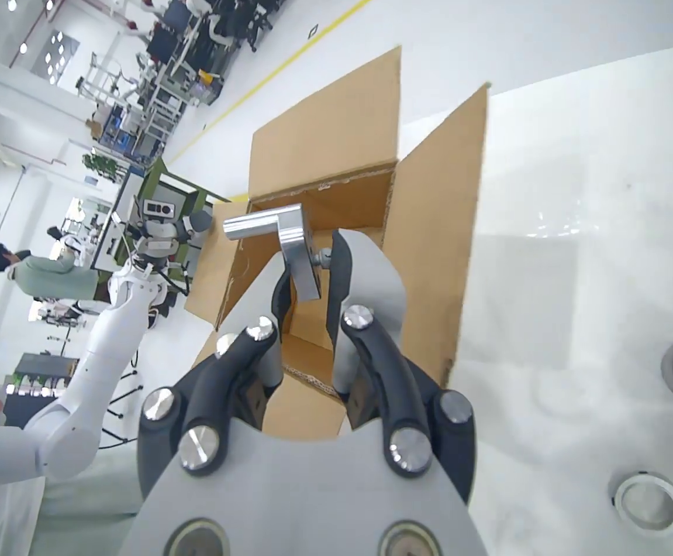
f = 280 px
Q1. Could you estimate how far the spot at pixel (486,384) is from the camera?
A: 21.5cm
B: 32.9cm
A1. B: 32.9cm

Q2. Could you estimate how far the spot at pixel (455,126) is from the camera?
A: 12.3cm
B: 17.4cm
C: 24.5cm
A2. B: 17.4cm

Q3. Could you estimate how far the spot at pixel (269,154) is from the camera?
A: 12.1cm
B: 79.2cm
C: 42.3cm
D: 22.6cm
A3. C: 42.3cm

